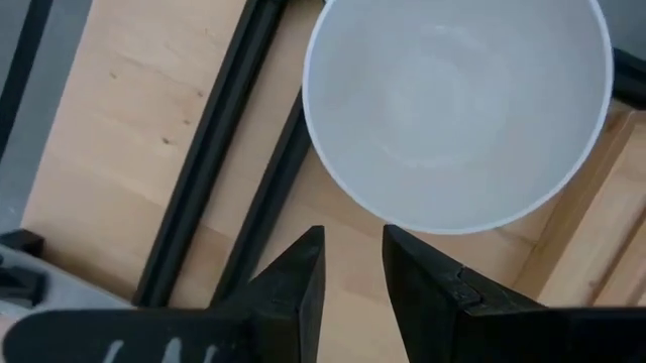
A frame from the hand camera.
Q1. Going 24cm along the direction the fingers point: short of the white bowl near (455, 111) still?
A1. No.

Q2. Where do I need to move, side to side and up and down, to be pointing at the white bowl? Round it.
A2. Right 8cm / up 3cm.

